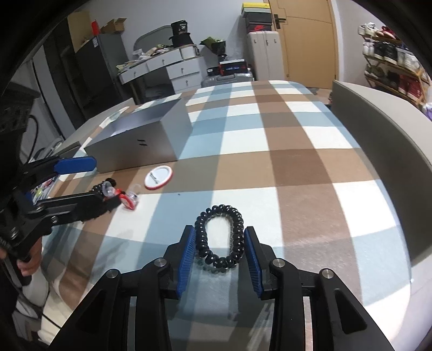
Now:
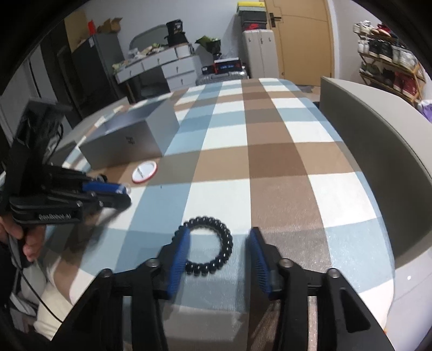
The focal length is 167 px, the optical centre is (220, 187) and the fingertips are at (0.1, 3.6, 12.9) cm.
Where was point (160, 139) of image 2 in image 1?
[174, 141]
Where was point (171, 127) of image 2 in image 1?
[184, 129]
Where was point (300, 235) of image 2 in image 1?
[331, 246]
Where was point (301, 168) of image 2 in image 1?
[325, 176]
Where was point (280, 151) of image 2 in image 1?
[303, 158]
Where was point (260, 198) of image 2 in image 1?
[289, 208]
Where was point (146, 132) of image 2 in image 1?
[160, 134]
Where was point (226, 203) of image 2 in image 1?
[254, 213]
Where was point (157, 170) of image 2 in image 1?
[172, 175]
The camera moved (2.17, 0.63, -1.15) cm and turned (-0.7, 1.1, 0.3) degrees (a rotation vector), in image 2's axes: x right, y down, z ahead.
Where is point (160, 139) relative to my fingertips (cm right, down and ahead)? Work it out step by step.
In image 1: (174, 141)
Lens distortion: too large to triangulate
Depth ≈ 22.8 cm
Right of the camera ≈ -8.9 cm
Down from the camera ≈ -7.2 cm
Offset = (right, down, depth) − fingertips = (-8.9, -7.2, 22.8) − (0.1, 3.6, 12.9) = (-9.0, -10.8, 9.9) cm
Between the fingers? no
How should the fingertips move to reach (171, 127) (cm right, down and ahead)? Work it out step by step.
In image 1: (184, 129)
Lens distortion: too large to triangulate
Depth ≈ 26.2 cm
Right of the camera ≈ -8.4 cm
Down from the camera ≈ -10.3 cm
Offset = (right, down, depth) − fingertips = (-8.4, -10.3, 26.2) − (0.1, 3.6, 12.9) = (-8.5, -13.9, 13.3) cm
Between the fingers? no
